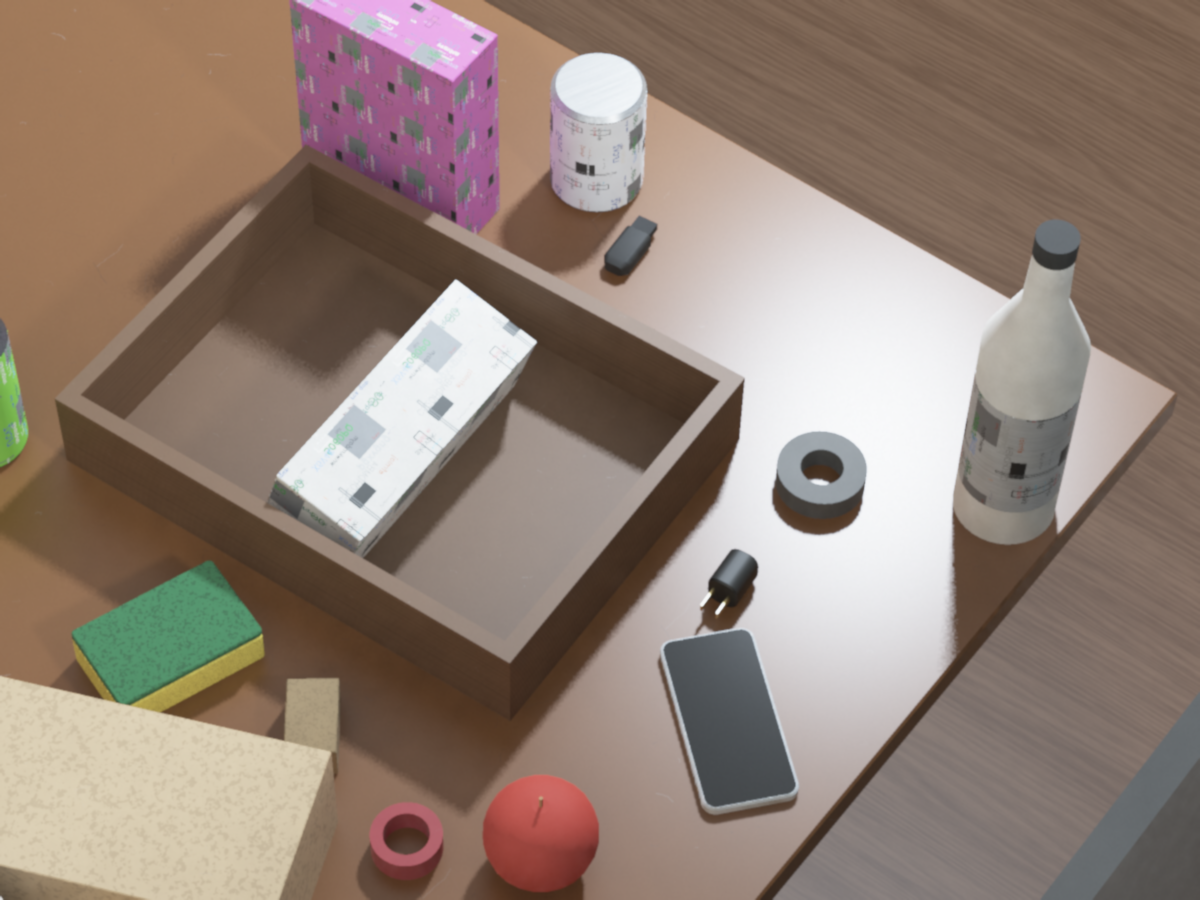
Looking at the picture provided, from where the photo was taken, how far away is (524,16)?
3809mm

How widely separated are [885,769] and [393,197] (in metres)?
1.03

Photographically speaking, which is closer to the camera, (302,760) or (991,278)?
(302,760)

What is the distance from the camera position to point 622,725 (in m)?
2.23

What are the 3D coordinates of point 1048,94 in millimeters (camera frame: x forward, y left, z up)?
(3747, -528, 419)

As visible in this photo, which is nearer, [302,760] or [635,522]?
[302,760]

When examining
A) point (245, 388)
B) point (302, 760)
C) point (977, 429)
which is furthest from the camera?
point (245, 388)

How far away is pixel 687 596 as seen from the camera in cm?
229.2

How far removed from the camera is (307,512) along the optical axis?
224.6 cm

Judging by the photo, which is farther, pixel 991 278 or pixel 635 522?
pixel 991 278

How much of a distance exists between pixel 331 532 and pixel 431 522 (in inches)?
4.03

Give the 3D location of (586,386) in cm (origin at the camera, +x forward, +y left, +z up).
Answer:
(240.1, 1.0, 4.8)

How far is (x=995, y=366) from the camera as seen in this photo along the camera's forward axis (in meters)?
2.18

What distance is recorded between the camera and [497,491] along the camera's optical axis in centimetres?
234.1

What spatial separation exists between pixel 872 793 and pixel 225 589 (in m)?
1.10

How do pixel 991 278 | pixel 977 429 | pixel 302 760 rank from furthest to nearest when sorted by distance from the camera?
pixel 991 278, pixel 977 429, pixel 302 760

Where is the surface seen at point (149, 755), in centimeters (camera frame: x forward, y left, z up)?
(209.6, 29.7, -20.1)

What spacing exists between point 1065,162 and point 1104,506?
1.608 feet

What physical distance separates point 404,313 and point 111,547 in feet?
0.98

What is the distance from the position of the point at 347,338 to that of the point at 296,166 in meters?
0.14

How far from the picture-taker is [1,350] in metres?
2.26

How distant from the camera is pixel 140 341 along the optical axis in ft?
7.67

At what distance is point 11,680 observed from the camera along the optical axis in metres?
2.13
